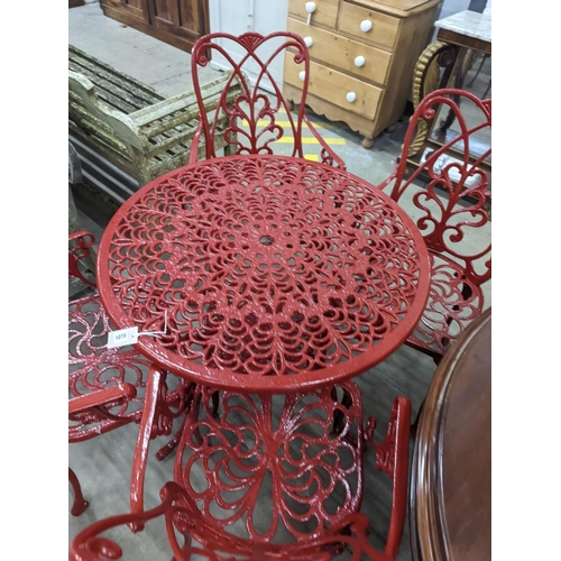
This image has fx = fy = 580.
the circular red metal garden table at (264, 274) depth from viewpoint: 1.095 m
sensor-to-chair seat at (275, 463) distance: 1.064 m
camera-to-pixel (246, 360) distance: 0.978 m
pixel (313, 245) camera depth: 1.155 m
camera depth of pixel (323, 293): 1.069 m
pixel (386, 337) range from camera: 1.016 m
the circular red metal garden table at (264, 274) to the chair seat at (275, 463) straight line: 0.350 m
